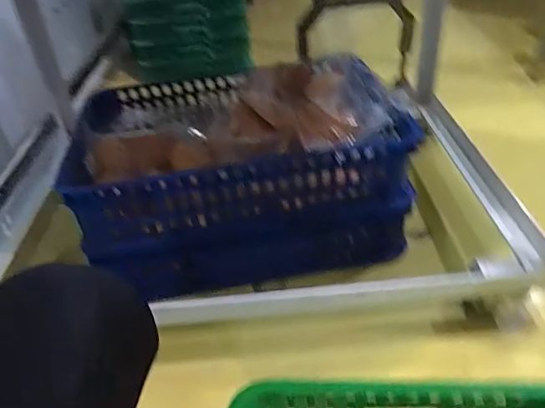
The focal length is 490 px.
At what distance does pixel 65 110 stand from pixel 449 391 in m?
1.102

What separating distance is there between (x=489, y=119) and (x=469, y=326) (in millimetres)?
994

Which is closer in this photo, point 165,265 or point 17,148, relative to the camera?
point 165,265

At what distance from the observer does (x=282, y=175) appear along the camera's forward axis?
2.656 feet

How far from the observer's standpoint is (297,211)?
86.8 centimetres

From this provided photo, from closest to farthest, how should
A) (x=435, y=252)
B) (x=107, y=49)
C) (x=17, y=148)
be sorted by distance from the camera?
(x=435, y=252) → (x=17, y=148) → (x=107, y=49)

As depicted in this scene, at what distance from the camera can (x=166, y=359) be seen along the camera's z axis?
2.653ft

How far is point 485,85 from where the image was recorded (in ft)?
5.312

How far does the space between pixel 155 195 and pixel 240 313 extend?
238 millimetres

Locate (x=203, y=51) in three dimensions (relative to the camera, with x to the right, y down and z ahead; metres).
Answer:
(-0.249, -0.551, 1.757)

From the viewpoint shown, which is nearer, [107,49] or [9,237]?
[9,237]

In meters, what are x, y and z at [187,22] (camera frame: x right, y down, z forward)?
(-0.288, -0.618, 1.653)

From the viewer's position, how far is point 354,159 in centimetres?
82.4

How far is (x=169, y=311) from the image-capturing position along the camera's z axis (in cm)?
71.7

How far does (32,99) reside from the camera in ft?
4.110

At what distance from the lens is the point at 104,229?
830 millimetres

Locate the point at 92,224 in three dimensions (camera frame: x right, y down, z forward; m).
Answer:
(-0.303, 0.034, 0.817)

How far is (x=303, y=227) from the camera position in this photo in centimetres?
88.5

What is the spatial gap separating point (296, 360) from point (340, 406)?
209mm

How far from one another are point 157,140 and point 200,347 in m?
0.400

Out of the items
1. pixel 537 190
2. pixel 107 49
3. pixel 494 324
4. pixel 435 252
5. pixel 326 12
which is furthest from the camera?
pixel 107 49

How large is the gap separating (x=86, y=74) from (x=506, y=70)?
1.610 metres

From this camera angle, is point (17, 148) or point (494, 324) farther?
point (17, 148)
